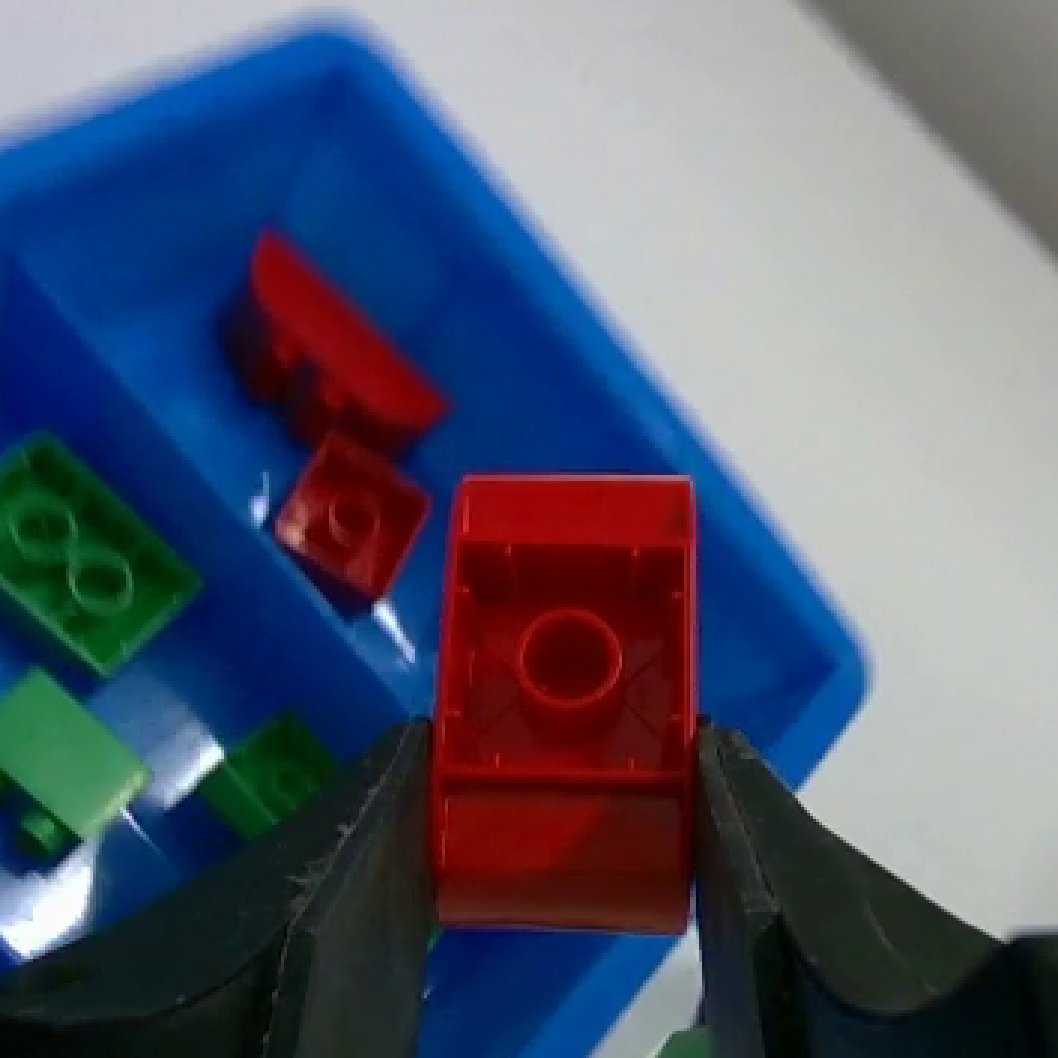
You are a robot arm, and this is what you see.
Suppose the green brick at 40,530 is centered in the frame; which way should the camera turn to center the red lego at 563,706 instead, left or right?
Right
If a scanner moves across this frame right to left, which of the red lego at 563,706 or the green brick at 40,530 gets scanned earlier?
The red lego
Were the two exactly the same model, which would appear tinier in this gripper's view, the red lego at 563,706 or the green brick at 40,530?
The green brick
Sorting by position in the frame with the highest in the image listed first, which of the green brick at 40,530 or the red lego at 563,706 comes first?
The green brick
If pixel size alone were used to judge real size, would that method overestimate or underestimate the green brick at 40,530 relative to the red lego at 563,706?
Underestimate
